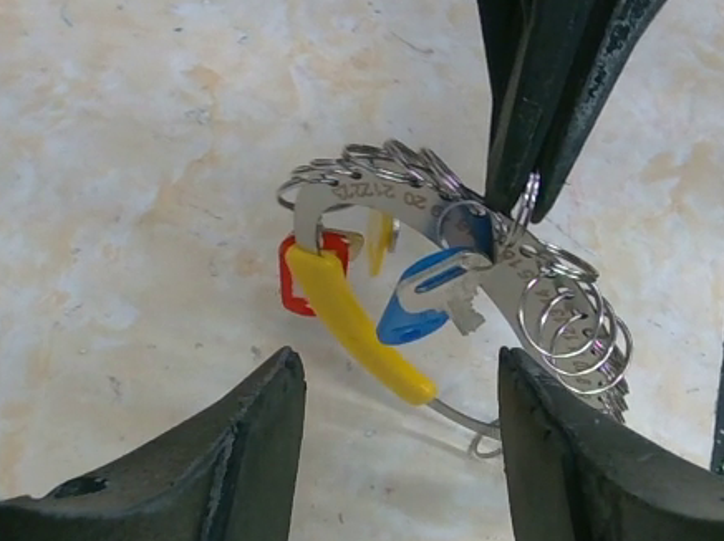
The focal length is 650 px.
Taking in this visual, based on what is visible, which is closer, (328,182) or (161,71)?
(328,182)

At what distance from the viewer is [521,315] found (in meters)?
0.153

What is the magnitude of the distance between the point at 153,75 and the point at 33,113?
58 mm

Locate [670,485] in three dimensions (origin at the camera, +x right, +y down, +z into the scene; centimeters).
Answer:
(3.5, 2.5, 7.1)

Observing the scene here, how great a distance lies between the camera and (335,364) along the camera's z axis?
26.1cm

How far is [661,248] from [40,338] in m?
0.274

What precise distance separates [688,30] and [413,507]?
32.9 cm

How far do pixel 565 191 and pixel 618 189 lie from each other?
2.8 cm

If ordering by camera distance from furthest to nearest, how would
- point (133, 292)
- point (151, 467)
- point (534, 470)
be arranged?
point (133, 292) > point (534, 470) > point (151, 467)

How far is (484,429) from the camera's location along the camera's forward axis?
251 millimetres

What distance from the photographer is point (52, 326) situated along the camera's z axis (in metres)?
0.261

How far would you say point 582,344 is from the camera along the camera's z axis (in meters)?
0.158

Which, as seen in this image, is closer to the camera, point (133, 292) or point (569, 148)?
point (569, 148)

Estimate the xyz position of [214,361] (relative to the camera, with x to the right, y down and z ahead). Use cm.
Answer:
(-5.8, 3.6, 25.8)

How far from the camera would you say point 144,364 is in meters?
0.256

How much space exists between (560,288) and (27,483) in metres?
0.196

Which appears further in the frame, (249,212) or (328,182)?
(249,212)

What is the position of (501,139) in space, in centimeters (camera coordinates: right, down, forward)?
(2.8, -2.7, 13.1)

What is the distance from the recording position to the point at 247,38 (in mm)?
349

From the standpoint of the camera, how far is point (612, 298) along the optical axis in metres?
0.285

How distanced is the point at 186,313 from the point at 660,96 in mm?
277

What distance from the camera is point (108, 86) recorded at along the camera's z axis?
325mm

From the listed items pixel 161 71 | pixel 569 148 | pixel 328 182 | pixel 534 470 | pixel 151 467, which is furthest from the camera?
pixel 161 71
